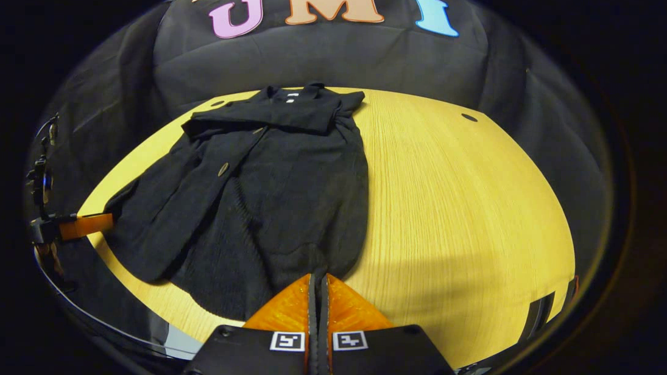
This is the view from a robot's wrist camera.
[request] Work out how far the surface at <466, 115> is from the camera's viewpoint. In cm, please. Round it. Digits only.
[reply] 52
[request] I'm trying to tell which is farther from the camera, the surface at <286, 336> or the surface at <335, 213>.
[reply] surface at <335, 213>
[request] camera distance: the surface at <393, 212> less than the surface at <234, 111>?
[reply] Yes.
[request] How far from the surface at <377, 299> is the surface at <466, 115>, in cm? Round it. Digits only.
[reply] 68
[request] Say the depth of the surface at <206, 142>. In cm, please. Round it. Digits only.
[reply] 29
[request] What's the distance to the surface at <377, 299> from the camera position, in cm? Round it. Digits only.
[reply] 13
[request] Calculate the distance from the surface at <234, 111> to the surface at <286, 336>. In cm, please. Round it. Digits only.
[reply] 39
